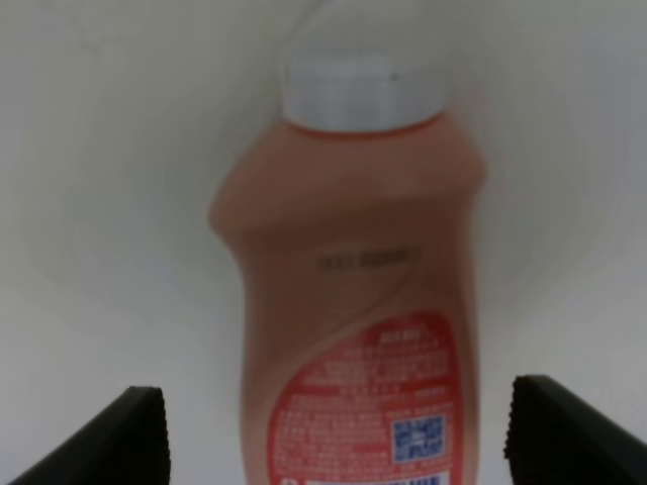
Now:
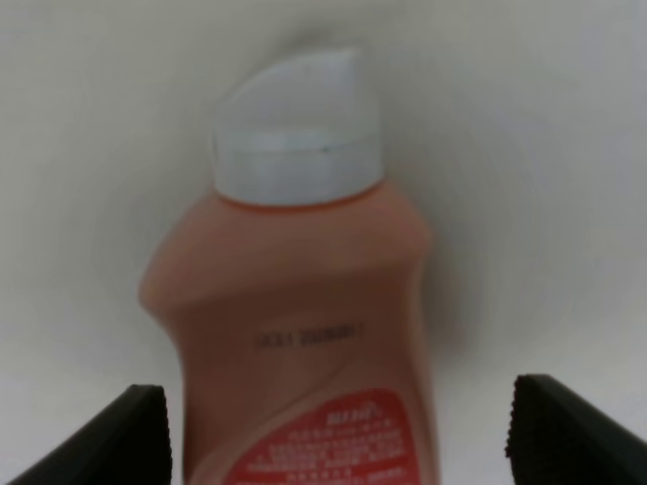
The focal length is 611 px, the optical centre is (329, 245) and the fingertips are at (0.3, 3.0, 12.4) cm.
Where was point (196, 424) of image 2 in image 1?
[257, 342]
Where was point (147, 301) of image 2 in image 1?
[216, 222]
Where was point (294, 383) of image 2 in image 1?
[351, 304]
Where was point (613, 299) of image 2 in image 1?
out of view
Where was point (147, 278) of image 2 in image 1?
[217, 200]
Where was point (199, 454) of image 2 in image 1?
[260, 369]
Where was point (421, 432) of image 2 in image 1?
[464, 356]
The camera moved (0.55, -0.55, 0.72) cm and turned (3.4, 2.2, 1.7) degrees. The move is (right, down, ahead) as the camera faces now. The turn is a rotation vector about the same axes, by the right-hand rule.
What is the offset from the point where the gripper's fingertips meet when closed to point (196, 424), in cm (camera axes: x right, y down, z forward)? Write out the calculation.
In image 1: (257, 342)
Lens distortion: small
With the camera's turn undone = (257, 342) rotated by (-3.4, -2.2, -1.7) degrees = (236, 383)
Disparity in y = 383 - 424 = -41 px
Pixels from centre = 383 - 245 = 138 px
Depth = (focal length * move down - pixels from centre * move ahead) / disparity = (611 * (-0.55) - 138 * 0.72) / (-41) = (-336.05 - 99.36) / (-41) = -435.41 / (-41) = 10.6 cm
Right of the camera = (x - centre x) * depth / focal length = (196 - 329) * 10.6 / 611 = -2.3 cm
Down from the camera = (y - centre y) * depth / focal length = (424 - 245) * 10.6 / 611 = 3.1 cm
From the fingertips = (right, down, depth) - fingertips = (-2.3, 3.1, 10.6) - (0.3, 3.0, 12.4) = (-2.6, 0.1, -1.8) cm
Would the fingertips close on that exact spot? maybe
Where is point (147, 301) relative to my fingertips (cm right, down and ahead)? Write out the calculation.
In image 1: (216, 222)
Lens distortion: small
With the camera's turn undone = (216, 222) rotated by (-3.4, -2.2, -1.7) degrees = (191, 262)
Disparity in x = 191 - 147 = 44 px
Pixels from centre = 191 - 329 = -138 px
Depth = (focal length * move right - pixels from centre * move ahead) / disparity = (611 * 0.55 - (-138) * 0.72) / 44 = (336.05 - (-99.36)) / 44 = 435.41 / 44 = 9.9 cm
Right of the camera = (x - centre x) * depth / focal length = (147 - 329) * 9.9 / 611 = -2.9 cm
Down from the camera = (y - centre y) * depth / focal length = (301 - 245) * 9.9 / 611 = 0.9 cm
From the fingertips = (right, down, depth) - fingertips = (-2.9, 0.9, 9.9) - (0.3, 3.0, 12.4) = (-3.2, -2.1, -2.5) cm
Would the fingertips close on that exact spot? no
